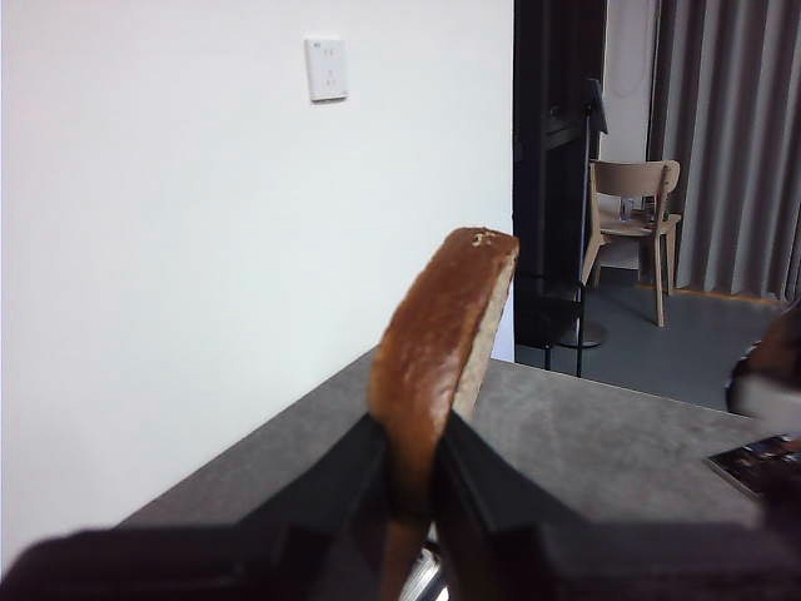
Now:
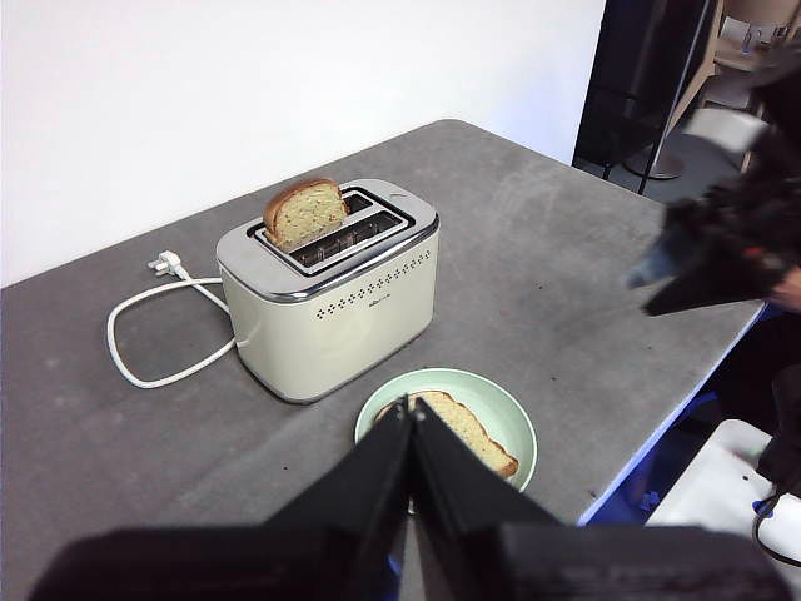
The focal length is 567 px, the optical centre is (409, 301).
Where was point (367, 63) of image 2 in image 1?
[293, 301]
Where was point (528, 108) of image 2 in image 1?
hidden
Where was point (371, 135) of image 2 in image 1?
[308, 379]
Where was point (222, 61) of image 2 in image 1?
[104, 339]
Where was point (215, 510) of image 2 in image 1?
out of view
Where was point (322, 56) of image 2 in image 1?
[238, 305]
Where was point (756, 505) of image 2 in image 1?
out of view
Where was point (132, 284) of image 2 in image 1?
out of view
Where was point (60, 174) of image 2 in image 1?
out of view
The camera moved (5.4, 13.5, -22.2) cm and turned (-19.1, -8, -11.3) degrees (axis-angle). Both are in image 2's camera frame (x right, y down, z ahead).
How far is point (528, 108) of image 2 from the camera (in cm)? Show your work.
Match in image 1: hidden, so can't triangulate
Depth by eye ≈ 158.6 cm
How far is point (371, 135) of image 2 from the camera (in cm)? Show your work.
Match in image 1: (308, 379)
Lens distortion: small
Without the rotation = (308, 379) rotated by (19.1, 8, 11.3) degrees = (393, 176)
Parallax in y = 176 − 135 = 41 px
Pixels from centre = 176 − 301 = -125 px
Depth = (focal length × move down − pixels from centre × move ahead) / parallax = (567 × 13.5 − (-125) × (-22.2)) / 41 = (7654.5 − 2775) / 41 = 4879.5 / 41 = 119.0 cm
